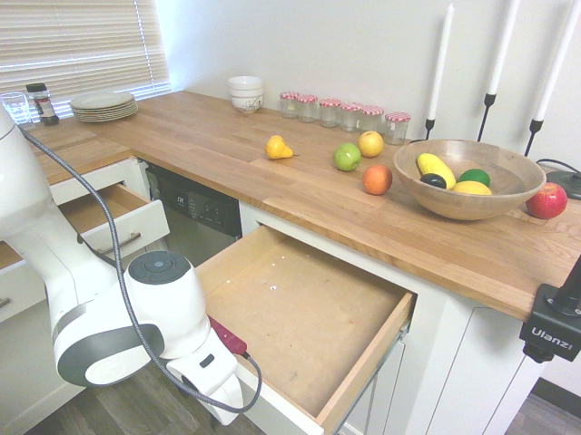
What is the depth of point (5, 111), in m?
0.273
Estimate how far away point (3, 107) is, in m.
0.271
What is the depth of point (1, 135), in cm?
26.0
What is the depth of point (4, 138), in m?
0.262
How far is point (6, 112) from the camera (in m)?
0.274
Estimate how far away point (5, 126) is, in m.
0.265
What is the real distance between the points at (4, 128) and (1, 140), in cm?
1.0
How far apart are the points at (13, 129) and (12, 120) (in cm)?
0.9
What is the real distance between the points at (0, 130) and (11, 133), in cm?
1.0
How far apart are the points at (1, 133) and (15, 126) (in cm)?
2.3
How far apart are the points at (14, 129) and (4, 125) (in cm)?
1.1
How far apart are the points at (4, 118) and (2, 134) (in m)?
0.016
